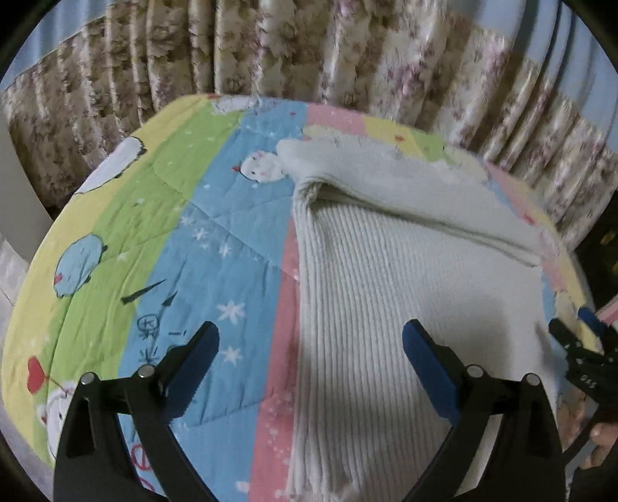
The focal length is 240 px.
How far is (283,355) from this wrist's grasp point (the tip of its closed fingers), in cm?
5.0

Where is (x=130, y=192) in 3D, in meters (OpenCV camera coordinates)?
(-0.222, -0.076, 0.226)

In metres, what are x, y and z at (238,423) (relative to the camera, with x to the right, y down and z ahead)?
(-0.047, 0.112, 0.122)

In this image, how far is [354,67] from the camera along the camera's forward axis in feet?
1.75

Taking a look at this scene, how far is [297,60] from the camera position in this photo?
1.813 ft

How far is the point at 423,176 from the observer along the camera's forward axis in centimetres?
33.1

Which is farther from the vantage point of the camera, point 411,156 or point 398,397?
point 411,156

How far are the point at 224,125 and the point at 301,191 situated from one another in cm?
24.2

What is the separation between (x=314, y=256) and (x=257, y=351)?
91 mm

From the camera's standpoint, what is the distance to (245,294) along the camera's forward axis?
0.594 feet

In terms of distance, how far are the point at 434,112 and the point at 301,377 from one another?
33.11 inches

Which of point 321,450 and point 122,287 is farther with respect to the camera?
point 122,287

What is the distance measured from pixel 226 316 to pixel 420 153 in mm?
431

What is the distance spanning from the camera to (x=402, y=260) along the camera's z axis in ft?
0.71

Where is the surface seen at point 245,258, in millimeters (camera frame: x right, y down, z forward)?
(-56, 4, 202)

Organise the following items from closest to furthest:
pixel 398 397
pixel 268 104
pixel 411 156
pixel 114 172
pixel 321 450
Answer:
pixel 321 450 → pixel 398 397 → pixel 114 172 → pixel 411 156 → pixel 268 104

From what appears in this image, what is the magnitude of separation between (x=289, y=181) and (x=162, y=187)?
6.14 inches

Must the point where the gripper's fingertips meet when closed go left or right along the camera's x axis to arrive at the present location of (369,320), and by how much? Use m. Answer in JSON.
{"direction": "right", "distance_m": 0.046}

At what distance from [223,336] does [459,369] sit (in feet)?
0.49

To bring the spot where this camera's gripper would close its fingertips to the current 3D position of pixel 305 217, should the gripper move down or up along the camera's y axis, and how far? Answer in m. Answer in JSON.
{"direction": "up", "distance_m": 0.068}

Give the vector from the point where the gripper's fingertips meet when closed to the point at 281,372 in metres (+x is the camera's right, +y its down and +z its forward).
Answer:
(-0.019, 0.048, 0.020)

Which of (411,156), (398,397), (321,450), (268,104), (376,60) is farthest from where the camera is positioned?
(376,60)

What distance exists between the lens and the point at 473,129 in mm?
548

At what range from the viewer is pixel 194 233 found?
208 millimetres

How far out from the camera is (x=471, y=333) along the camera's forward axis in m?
0.18

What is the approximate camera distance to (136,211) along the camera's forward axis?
0.21m

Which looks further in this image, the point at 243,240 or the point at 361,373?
the point at 243,240
